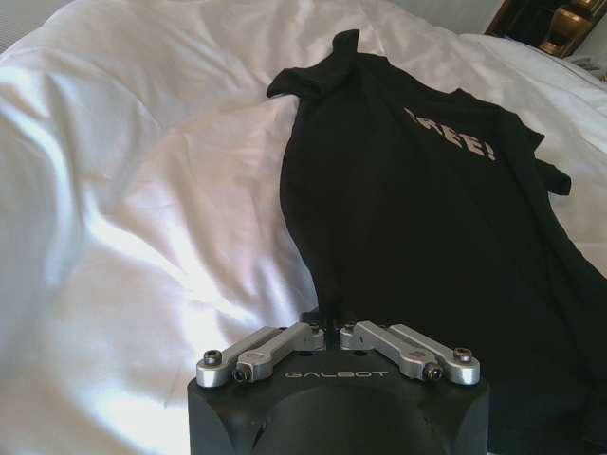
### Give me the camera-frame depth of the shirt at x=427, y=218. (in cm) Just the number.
38.0

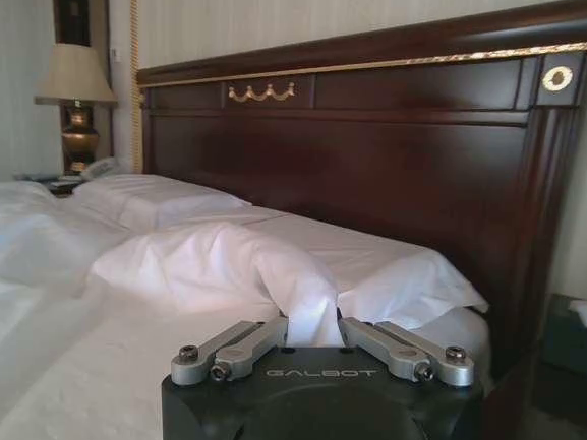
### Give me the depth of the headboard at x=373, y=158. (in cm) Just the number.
109.8

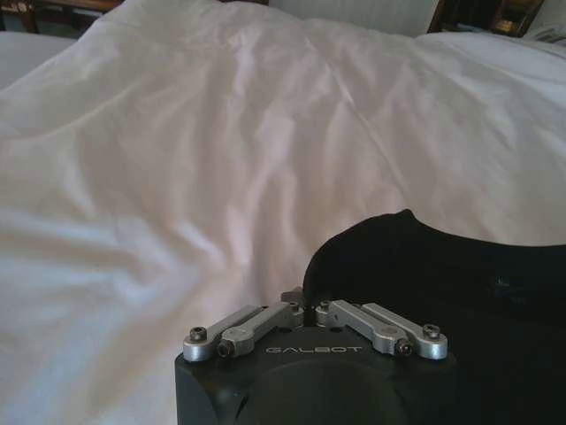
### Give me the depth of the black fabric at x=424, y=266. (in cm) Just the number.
29.0

